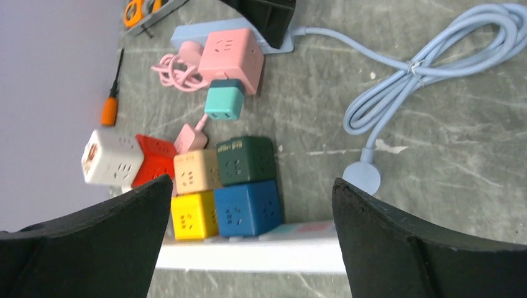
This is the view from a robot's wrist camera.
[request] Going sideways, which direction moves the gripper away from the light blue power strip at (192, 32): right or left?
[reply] Right
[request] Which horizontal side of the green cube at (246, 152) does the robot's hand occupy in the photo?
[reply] Right
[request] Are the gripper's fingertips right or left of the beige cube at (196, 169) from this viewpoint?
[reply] Right
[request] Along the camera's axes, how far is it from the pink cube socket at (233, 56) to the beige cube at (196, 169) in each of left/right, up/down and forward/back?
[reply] Left: 55 mm / down: 137 mm / forward: 46 mm
